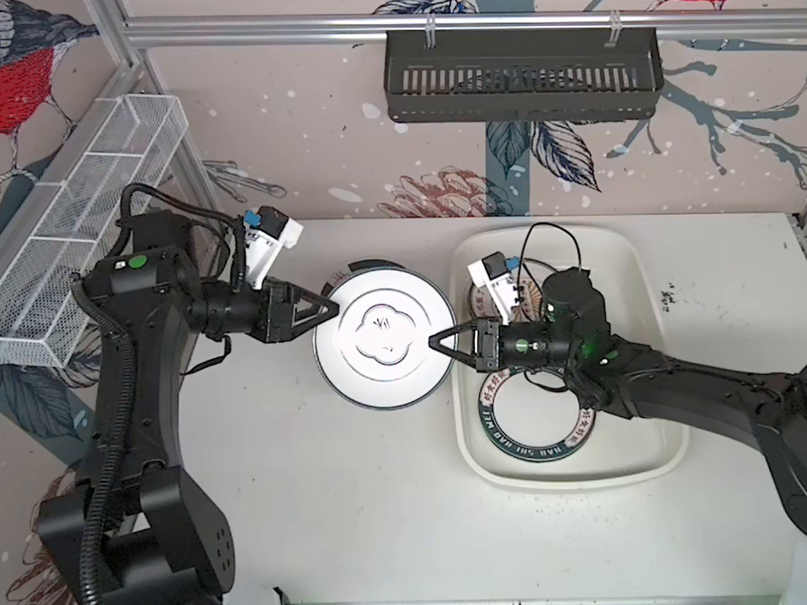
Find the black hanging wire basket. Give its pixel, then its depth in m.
(430, 80), 0.955 m
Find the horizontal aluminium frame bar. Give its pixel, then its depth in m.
(143, 28), 0.941 m
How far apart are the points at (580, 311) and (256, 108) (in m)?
0.724
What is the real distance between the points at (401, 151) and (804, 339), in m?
0.782
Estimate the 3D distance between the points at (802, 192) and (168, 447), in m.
1.190
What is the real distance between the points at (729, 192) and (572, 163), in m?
0.317
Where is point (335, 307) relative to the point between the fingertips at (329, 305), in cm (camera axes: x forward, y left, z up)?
-1.8, -1.1, -0.1
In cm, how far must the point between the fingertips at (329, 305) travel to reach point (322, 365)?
7.5
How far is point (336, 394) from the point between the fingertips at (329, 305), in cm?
11.0
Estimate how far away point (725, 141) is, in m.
1.148
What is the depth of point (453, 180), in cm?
121.1
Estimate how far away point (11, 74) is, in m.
0.761
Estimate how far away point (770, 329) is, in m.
1.074
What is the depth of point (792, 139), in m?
1.138
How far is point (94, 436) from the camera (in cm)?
45.6
